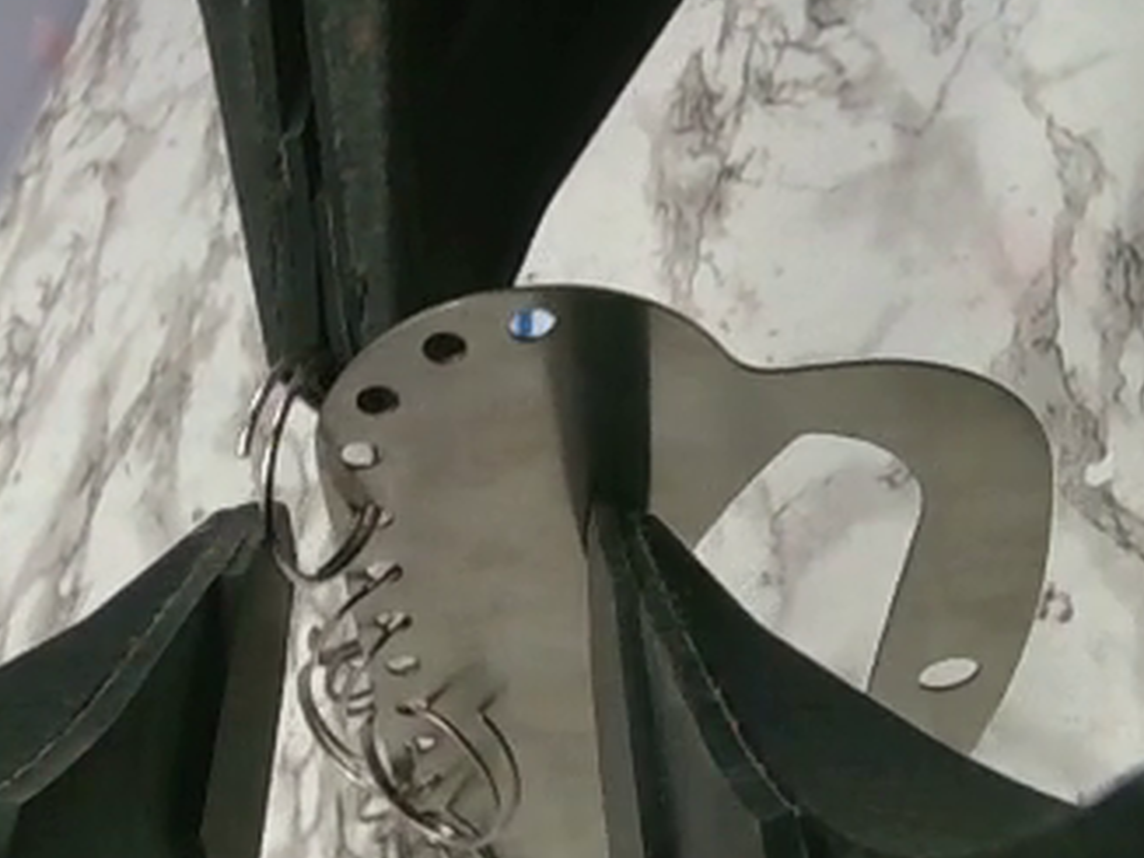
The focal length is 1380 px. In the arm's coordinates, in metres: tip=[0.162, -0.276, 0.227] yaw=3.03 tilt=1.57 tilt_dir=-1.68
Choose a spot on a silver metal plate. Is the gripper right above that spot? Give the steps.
Silver metal plate: pixel (505, 411)
Where the gripper would land: (446, 555)
Gap right in the image: about 0.015 m
Gap up in the image: about 0.007 m
Image right, in the arm's axes = (cos(yaw), sin(yaw)) = (cos(3.03), sin(3.03)) = (-0.994, 0.111)
Image up, in the arm's axes = (-sin(yaw), cos(yaw)) = (-0.111, -0.994)
Move = gap right * image right + gap up * image up = 0.015 * (-0.994, 0.111) + 0.007 * (-0.111, -0.994) = (-0.016, -0.005) m
Goal = tip + move = (0.162, -0.276) + (-0.016, -0.005) = (0.146, -0.281) m
Length of the move = sqrt((-0.016)^2 + (-0.005)^2) = 0.017 m
Lined up (within 0.02 m)? 0.017 < 0.02, so yes
